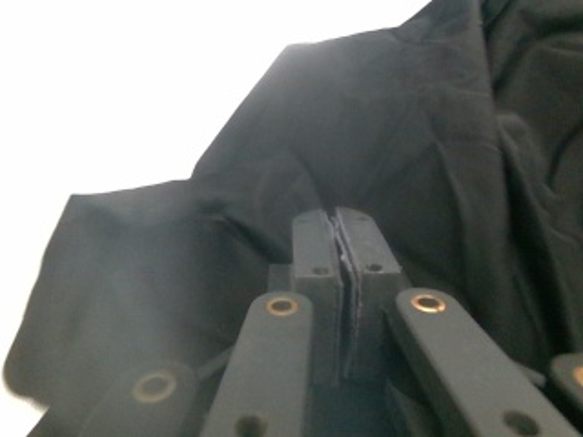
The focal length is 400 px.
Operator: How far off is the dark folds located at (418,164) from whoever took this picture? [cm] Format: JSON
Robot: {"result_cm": 16.0}
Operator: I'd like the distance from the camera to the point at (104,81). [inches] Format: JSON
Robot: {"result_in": 8.2}
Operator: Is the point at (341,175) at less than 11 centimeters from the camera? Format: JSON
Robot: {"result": false}
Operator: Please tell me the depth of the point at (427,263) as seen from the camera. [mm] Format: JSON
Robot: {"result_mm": 134}
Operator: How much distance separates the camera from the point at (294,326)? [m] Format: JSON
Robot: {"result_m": 0.065}
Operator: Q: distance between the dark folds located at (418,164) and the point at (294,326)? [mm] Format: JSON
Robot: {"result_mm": 114}
